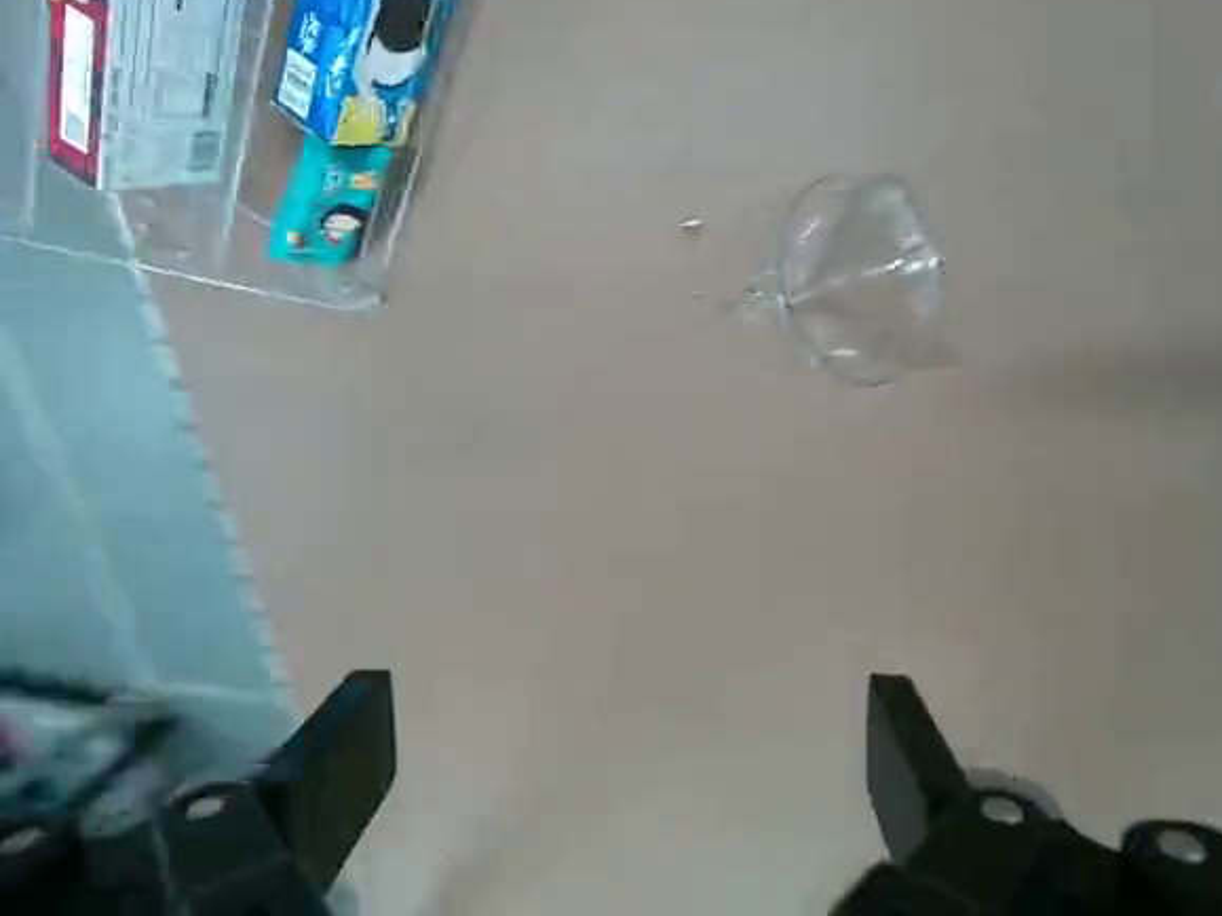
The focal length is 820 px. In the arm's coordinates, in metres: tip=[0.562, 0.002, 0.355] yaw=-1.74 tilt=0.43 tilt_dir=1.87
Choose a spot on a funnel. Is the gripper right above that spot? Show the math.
Funnel: at (855, 281)
Spot straight below the gripper: (914, 325)
Gap right in the image ≈ -0.034 m
Gap up in the image ≈ 0.024 m
Image right, in the arm's axes = (cos(yaw), sin(yaw)) = (cos(-1.74), sin(-1.74)) = (-0.168, -0.986)
Image up, in the arm's axes = (-sin(yaw), cos(yaw)) = (0.986, -0.168)
Move = gap right · image right + gap up · image up = -0.034 · (-0.168, -0.986) + 0.024 · (0.986, -0.168) = (0.029, 0.029) m
New position = tip + move = (0.562, 0.002) + (0.029, 0.029) = (0.591, 0.031) m
Length of the move = √(0.029² + 0.029²) = 0.041 m
Lined up (within 0.02 m)? 0.041 ≥ 0.02, so no
